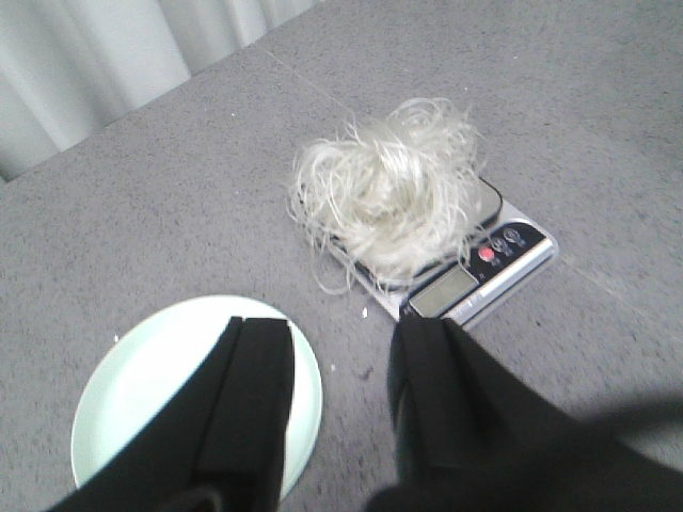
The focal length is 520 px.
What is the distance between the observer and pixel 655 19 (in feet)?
2.035

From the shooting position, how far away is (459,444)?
0.252 feet

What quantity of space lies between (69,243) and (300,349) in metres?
0.278

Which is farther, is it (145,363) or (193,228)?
(193,228)

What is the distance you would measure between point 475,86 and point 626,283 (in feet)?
0.896

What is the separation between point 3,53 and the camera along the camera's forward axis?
0.532m

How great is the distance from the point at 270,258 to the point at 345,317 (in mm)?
95

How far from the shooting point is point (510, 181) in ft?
1.650

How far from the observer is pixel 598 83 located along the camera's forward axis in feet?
1.865

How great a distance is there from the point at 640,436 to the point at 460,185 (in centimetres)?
21.5

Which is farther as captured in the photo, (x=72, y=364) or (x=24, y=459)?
(x=72, y=364)

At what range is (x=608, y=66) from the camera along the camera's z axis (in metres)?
0.582

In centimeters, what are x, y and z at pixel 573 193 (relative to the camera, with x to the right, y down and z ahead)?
(21.4, -3.6, 48.7)

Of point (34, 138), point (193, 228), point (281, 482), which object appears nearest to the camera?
point (281, 482)

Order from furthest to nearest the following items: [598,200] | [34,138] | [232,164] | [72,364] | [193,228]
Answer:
[34,138]
[232,164]
[193,228]
[598,200]
[72,364]

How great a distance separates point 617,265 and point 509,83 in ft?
0.810

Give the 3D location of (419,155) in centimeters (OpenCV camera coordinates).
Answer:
(5.9, -5.9, 39.9)

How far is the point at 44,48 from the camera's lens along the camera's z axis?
56.1cm

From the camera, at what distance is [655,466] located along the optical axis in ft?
0.227

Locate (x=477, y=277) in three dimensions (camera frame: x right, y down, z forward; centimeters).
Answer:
(10.9, 3.7, 42.2)

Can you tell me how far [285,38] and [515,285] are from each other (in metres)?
0.460

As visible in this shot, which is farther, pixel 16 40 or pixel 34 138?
pixel 34 138

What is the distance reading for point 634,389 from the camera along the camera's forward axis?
0.378m
